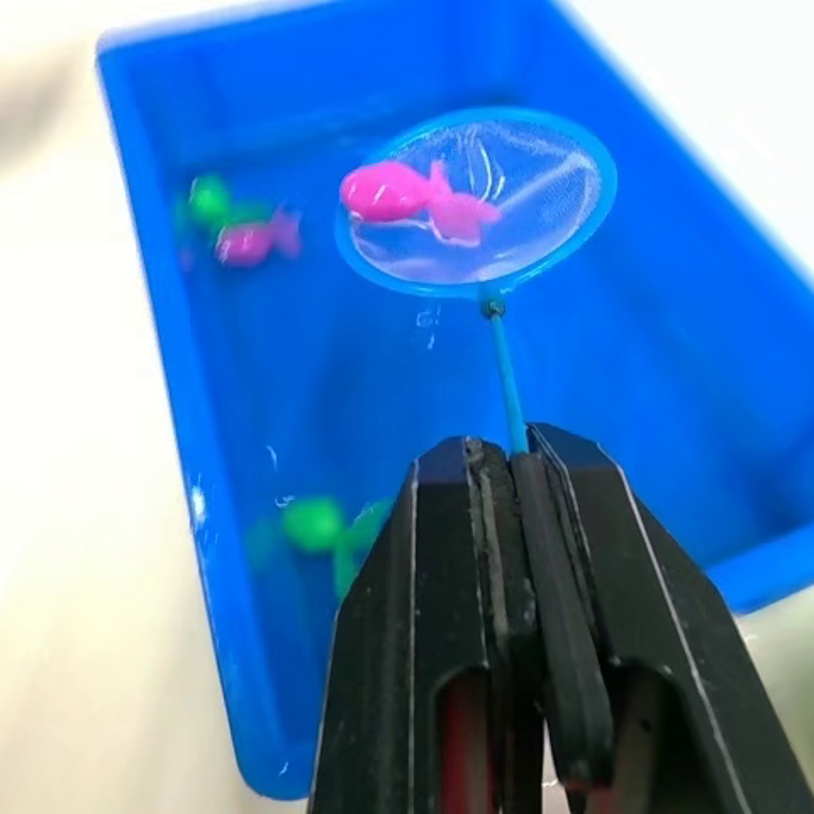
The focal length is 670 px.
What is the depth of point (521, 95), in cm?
32.0
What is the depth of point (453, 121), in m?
0.197
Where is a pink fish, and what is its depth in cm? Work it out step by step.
Pixel: (387, 190)
Opposite edges: (344, 178), (498, 212)
Size in the image = √((498 − 344)² + (212 − 178)²) = 158 px
Real size ≈ 4.5 cm
Distance from the camera = focal length × real size ÷ size in the image = 670 × 4.5 ÷ 158 = 19.1 cm
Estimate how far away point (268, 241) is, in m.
0.284
